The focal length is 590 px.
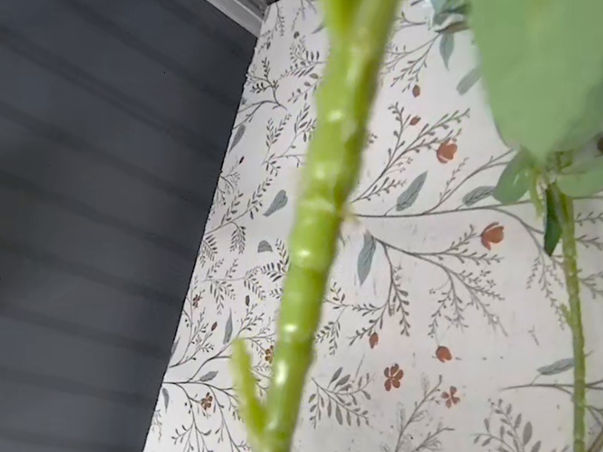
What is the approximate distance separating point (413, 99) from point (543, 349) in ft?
0.686

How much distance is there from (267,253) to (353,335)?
13.7cm

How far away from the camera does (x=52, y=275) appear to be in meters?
0.573

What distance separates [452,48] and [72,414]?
18.97 inches

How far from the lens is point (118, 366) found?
0.620m

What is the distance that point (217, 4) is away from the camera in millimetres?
691

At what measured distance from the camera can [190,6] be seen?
0.677 meters

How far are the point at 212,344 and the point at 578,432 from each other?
0.340 metres

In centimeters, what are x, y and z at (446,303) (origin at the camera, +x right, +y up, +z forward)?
(9.1, -4.9, 38.5)

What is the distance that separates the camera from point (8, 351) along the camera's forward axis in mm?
543

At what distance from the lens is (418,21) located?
19.39 inches

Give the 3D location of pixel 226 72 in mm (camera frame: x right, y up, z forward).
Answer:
(-92, 162, 708)

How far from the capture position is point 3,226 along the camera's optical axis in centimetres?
54.2

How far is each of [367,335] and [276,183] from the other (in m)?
0.190

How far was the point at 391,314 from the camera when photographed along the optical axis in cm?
41.2

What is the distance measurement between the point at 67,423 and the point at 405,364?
15.15 inches

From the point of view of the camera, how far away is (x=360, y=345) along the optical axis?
0.423m

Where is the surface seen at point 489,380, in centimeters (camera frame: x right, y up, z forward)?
(10.8, -8.6, 34.6)
